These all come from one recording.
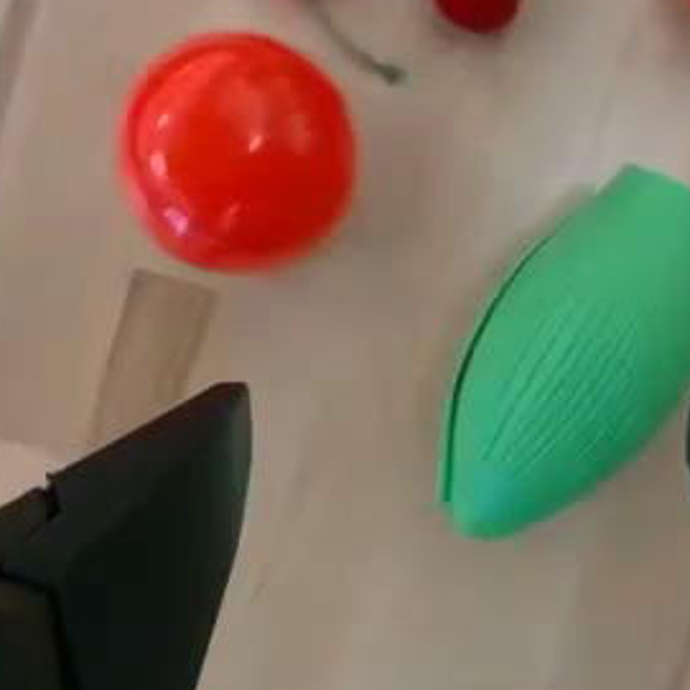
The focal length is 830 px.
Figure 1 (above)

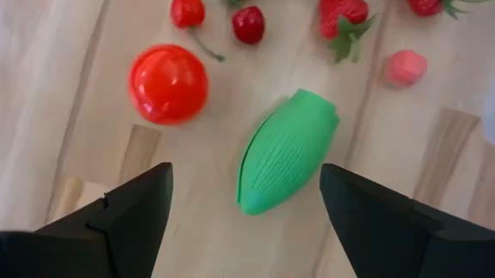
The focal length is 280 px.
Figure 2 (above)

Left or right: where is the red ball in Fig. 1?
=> left
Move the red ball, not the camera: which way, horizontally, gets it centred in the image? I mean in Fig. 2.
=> right
